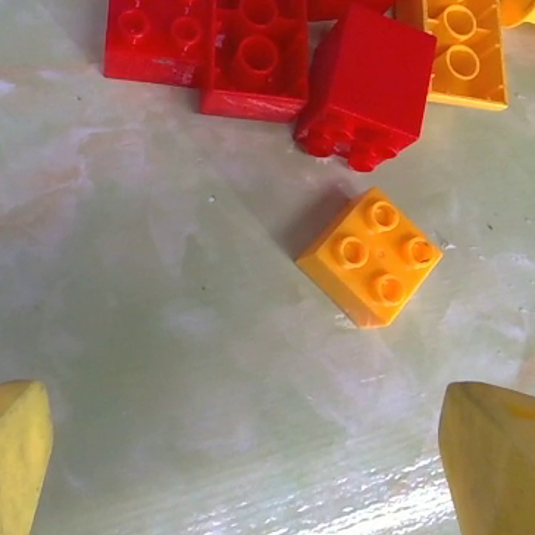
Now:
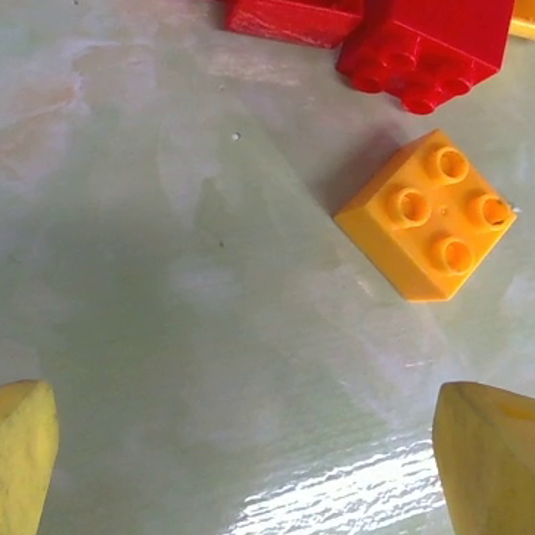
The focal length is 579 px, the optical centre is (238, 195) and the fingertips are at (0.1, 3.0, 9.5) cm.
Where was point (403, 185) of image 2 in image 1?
[346, 234]
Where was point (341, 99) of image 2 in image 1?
[298, 162]
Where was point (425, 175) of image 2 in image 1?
[364, 225]
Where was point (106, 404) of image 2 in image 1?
[114, 423]
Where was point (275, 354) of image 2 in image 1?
[251, 376]
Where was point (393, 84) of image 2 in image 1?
[340, 149]
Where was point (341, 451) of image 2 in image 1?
[309, 454]
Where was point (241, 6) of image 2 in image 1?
[210, 97]
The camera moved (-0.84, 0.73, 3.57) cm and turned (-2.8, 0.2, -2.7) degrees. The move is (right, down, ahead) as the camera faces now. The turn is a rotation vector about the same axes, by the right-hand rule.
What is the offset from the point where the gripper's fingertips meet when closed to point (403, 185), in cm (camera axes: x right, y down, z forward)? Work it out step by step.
Match in image 1: (346, 234)
Lens distortion: small
Corrected for the turn = (346, 234) rotated by (2.8, -0.2, 2.7) degrees = (342, 211)
Shift in x = 342 - 403 = -61 px
Pixels from centre = 342 - 238 = 104 px
Depth = (focal length * move right - pixels from centre * move ahead) / shift = (579 * (-0.84) - 104 * 3.57) / (-61) = (-486.36 - 371.28) / (-61) = -857.64 / (-61) = 14.1 cm
Right of the camera = (x - centre x) * depth / focal length = (403 - 238) * 14.1 / 579 = 4.0 cm
Down from the camera = (y - centre y) * depth / focal length = (185 - 195) * 14.1 / 579 = -0.2 cm
Offset = (right, down, depth) - fingertips = (4.0, -0.2, 14.1) - (0.1, 3.0, 9.5) = (3.9, -3.2, 4.6) cm
Would closing now pinch that exact spot? no
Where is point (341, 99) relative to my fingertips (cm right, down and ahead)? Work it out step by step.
Match in image 1: (298, 162)
Lens distortion: small
Corrected for the turn = (298, 162) rotated by (2.8, -0.2, 2.7) degrees = (298, 136)
Shift in x = 298 - 341 = -43 px
Pixels from centre = 298 - 238 = 60 px
Depth = (focal length * move right - pixels from centre * move ahead) / shift = (579 * (-0.84) - 60 * 3.57) / (-43) = (-486.36 - 214.2) / (-43) = -700.56 / (-43) = 16.3 cm
Right of the camera = (x - centre x) * depth / focal length = (341 - 238) * 16.3 / 579 = 2.9 cm
Down from the camera = (y - centre y) * depth / focal length = (99 - 195) * 16.3 / 579 = -2.7 cm
Offset = (right, down, depth) - fingertips = (2.9, -2.7, 16.3) - (0.1, 3.0, 9.5) = (2.8, -5.7, 6.8) cm
Would closing now pinch that exact spot? no
